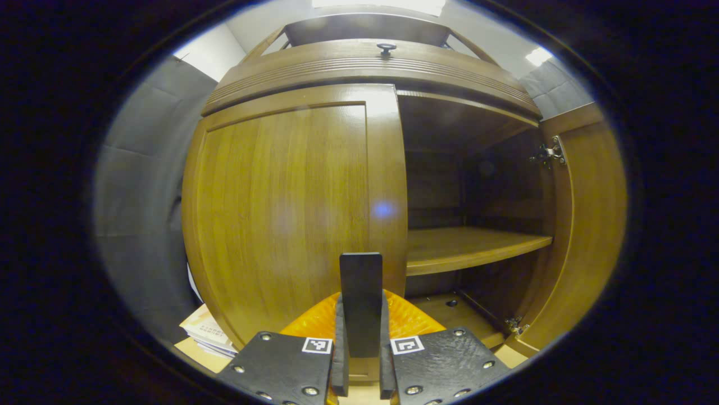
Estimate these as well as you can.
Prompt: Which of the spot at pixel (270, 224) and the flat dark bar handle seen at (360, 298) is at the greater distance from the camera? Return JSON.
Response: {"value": "spot at pixel (270, 224)"}

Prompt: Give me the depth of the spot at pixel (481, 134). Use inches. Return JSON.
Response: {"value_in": 10.9}

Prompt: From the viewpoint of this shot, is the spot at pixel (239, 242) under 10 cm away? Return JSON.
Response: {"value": false}

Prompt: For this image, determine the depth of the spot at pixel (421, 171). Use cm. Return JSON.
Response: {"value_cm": 48.8}

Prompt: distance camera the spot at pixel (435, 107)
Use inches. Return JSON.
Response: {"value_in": 8.0}

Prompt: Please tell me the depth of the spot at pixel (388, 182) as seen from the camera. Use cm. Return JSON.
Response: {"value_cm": 16.7}

